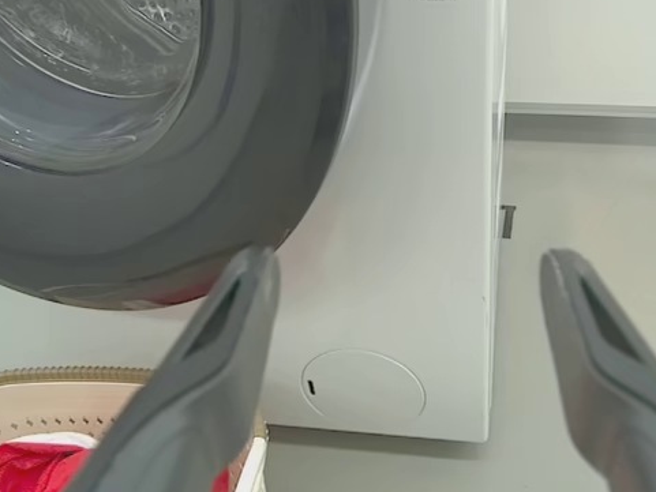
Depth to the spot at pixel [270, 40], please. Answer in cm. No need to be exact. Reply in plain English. In camera coordinates, the spot at pixel [270, 40] has a depth of 39 centimeters.
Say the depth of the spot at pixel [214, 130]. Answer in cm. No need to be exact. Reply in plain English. From the viewpoint of this photo, the spot at pixel [214, 130] is 44 centimeters away.
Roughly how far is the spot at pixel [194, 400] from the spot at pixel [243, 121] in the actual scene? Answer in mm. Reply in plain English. The 3D distance between the spot at pixel [194, 400] and the spot at pixel [243, 121] comes to 356 millimeters.
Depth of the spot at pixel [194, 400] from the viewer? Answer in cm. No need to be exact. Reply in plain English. The range from the camera to the spot at pixel [194, 400] is 8 centimeters.
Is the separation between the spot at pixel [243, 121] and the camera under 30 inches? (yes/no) Yes
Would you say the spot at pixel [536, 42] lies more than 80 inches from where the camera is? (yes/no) No
